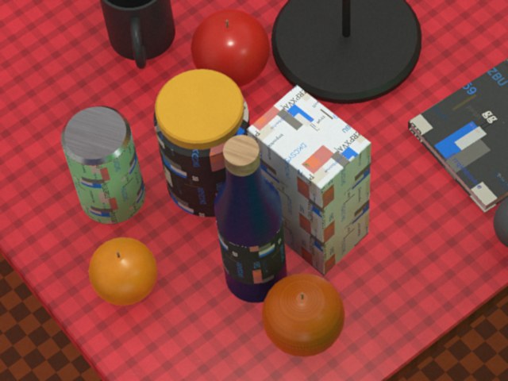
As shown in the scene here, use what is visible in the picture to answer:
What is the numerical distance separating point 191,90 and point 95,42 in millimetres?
245

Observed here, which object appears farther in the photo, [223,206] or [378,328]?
[378,328]

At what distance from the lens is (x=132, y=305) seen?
1407 millimetres

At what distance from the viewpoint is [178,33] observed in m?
1.566

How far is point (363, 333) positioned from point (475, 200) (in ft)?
0.597

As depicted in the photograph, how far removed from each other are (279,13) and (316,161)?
1.052 feet

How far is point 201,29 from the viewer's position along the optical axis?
148.5 cm

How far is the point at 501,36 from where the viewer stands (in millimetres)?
1540

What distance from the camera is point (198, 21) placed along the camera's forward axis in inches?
61.93

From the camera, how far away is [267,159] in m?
1.313

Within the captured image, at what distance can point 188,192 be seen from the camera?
140.9cm

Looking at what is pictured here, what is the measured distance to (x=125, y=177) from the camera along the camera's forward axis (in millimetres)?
1389

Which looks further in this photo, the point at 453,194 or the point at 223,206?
the point at 453,194

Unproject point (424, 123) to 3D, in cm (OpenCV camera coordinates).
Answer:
(17.2, -6.8, 147.5)

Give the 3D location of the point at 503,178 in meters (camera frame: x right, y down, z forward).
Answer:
(0.246, -0.011, 1.438)

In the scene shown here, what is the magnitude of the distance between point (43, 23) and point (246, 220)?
435 millimetres
